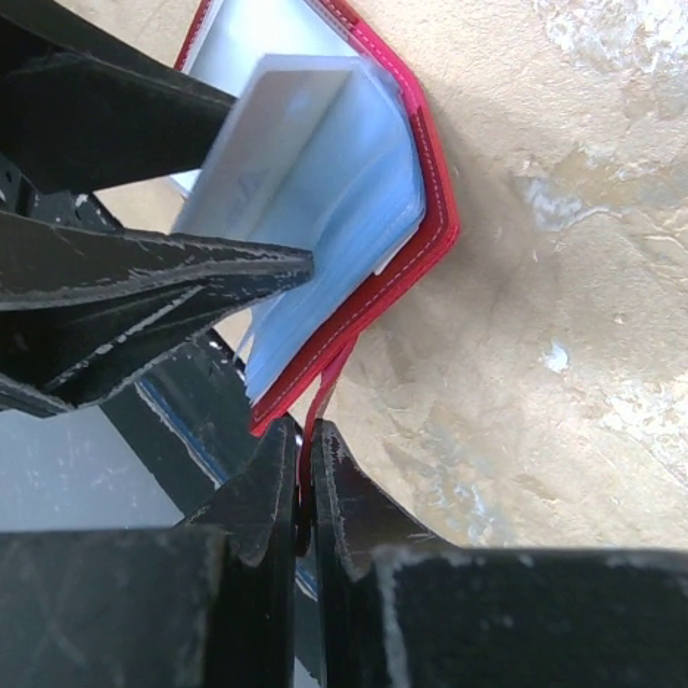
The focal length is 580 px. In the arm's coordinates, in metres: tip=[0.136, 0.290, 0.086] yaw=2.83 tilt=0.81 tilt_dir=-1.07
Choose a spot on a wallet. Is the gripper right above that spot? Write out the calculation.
Wallet: at (380, 184)
Going straight down, the gripper lands at: (437, 354)
Gap right in the image: about -0.002 m
Gap up in the image: about 0.059 m
Image right, in the arm's axes = (cos(yaw), sin(yaw)) = (cos(2.83), sin(2.83)) = (-0.952, 0.307)
Image up, in the arm's axes = (-sin(yaw), cos(yaw)) = (-0.307, -0.952)
Move = gap right * image right + gap up * image up = -0.002 * (-0.952, 0.307) + 0.059 * (-0.307, -0.952) = (-0.016, -0.057) m
New position = tip + move = (0.136, 0.290) + (-0.016, -0.057) = (0.120, 0.233) m
Distance to move = sqrt((-0.016)^2 + (-0.057)^2) = 0.059 m
Lined up (within 0.02 m)? 0.059 >= 0.02, so no
